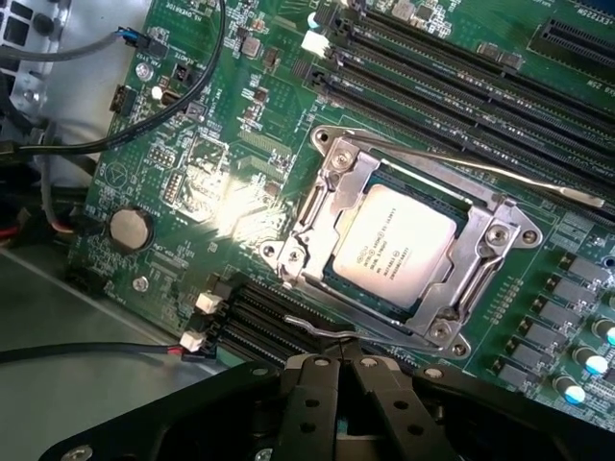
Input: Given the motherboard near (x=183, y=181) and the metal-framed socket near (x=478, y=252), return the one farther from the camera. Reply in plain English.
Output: When the motherboard near (x=183, y=181) and the metal-framed socket near (x=478, y=252) are compared by camera distance, the farther is the motherboard.
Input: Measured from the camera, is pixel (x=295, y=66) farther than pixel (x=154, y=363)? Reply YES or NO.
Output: NO
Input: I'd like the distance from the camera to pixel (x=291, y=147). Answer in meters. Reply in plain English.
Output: The camera sees pixel (x=291, y=147) at a depth of 0.165 m.
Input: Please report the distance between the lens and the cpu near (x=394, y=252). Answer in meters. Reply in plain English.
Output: The z-distance from the camera to the cpu near (x=394, y=252) is 0.155 m.
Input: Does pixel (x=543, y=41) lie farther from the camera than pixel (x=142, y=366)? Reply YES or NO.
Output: NO
